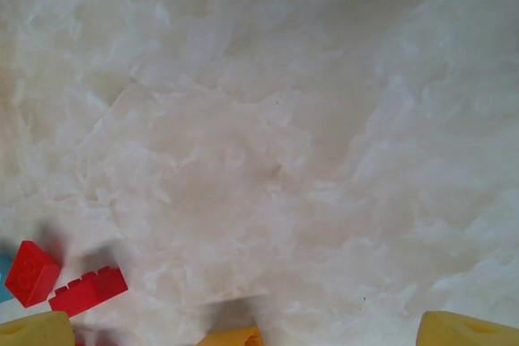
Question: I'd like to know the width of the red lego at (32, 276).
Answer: ~3.8 centimetres.

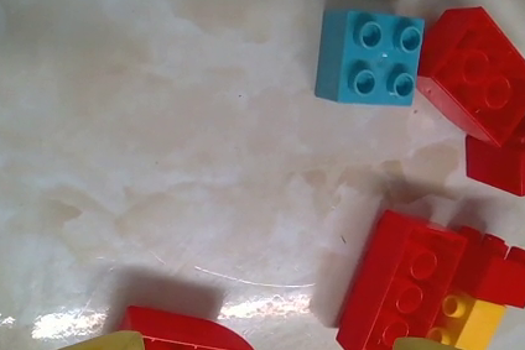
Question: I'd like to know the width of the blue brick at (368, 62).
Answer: ~3.6 centimetres.

